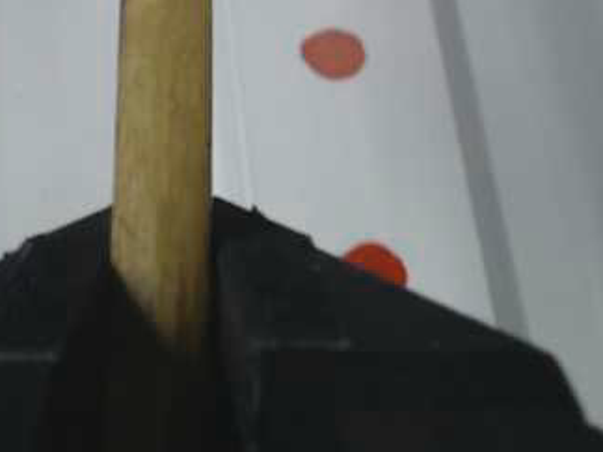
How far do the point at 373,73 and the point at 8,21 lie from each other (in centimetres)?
10.5

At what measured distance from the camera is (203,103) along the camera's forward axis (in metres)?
0.128

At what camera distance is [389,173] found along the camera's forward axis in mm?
314

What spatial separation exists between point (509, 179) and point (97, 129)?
0.375 ft

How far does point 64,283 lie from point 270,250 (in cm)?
2.1

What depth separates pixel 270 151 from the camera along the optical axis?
313 millimetres

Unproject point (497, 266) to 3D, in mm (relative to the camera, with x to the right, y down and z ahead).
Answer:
(52, 11, 330)

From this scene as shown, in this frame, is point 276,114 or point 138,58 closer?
point 138,58

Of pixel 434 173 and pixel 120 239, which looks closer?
pixel 120 239

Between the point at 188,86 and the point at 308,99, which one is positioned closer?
the point at 188,86

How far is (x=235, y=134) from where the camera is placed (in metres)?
0.316

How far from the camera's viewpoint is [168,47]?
0.414 feet

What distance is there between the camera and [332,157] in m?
0.314

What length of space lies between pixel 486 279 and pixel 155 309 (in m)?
0.216

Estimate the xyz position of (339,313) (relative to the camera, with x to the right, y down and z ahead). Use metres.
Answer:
(0.003, 0.007, 0.098)

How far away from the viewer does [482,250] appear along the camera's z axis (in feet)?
1.086

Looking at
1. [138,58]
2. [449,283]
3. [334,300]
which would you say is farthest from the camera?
[449,283]

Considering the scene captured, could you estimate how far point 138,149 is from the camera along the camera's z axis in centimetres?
12.4

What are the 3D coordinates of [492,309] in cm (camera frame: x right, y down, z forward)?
(4.7, 2.0, 30.6)

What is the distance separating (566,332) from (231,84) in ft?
0.358

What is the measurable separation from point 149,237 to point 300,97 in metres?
0.200

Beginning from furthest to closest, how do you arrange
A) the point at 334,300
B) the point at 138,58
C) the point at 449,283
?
the point at 449,283
the point at 138,58
the point at 334,300

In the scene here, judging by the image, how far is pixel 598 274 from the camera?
33.4 cm
